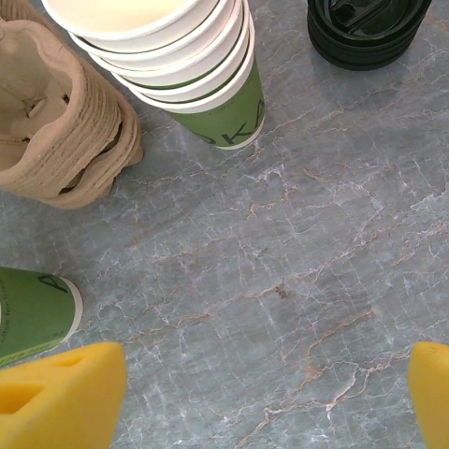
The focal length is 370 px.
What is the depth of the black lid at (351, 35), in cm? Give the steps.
Actual span ≈ 8.0 cm
Edge pixels: (310, 35), (414, 35)
Span in the image = 414 − 310 = 104 px
Depth = focal length × actual span / span in the image = 370 × 8.0 / 104 = 28.5 cm
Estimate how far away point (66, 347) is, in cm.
32.2
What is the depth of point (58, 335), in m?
0.296
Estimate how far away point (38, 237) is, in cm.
34.5
